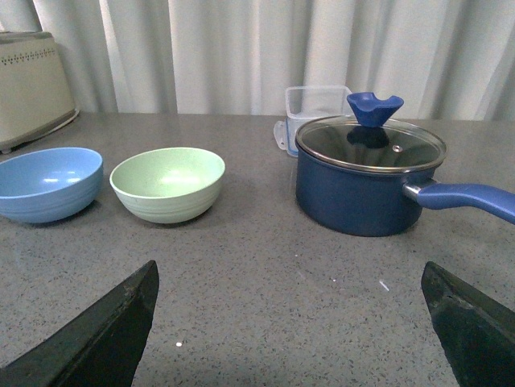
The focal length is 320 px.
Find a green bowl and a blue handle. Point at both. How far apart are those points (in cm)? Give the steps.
Green bowl: at (169, 185), depth ≈ 43.9 cm
Blue handle: at (435, 197), depth ≈ 29.4 cm
Offset across the image ≈ 28.6 cm
Depth offset = 43.9 − 29.4 = 14.5 cm
Total distance = √(offset across the image² + depth offset²) = √(28.6² + 14.5²) = 32.1 cm
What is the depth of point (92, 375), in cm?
6.7
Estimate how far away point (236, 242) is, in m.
0.357
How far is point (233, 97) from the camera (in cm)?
78.3
